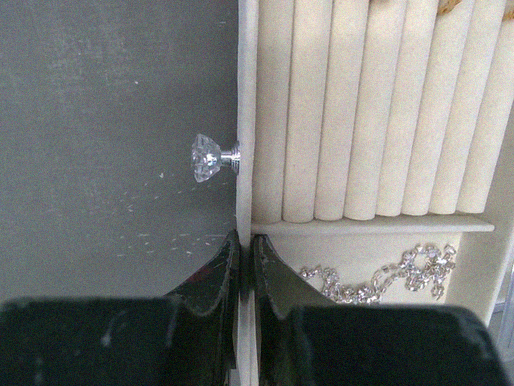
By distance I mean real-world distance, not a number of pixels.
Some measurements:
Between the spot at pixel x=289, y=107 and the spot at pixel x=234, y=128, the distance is 3.9 cm.
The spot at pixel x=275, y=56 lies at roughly 16.5 cm from the camera.
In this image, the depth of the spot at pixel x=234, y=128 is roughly 19.7 cm.
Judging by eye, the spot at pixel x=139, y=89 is 17.6 cm from the camera.
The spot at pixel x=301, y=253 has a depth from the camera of 20.4 cm.
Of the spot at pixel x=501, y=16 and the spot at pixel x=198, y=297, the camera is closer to the spot at pixel x=198, y=297.
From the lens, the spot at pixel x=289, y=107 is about 17.6 cm away.
